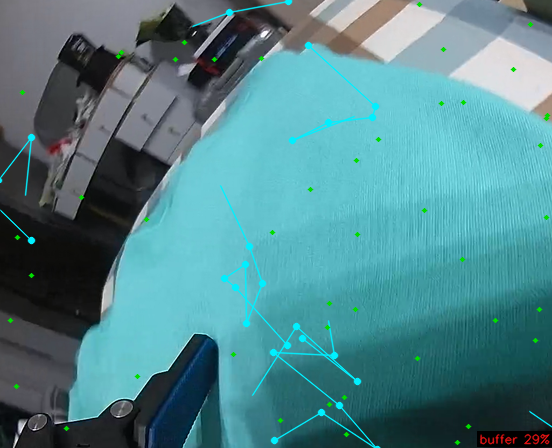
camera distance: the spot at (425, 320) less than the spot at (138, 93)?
yes
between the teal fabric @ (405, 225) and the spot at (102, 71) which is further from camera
the spot at (102, 71)
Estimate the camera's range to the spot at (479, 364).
0.06 m
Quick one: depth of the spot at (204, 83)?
1.19 m
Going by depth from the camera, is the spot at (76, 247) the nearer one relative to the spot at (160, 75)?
no
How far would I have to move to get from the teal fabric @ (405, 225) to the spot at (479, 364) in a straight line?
0.04 m
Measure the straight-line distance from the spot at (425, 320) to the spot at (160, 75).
1.53 m
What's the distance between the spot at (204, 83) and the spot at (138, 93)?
0.34 m
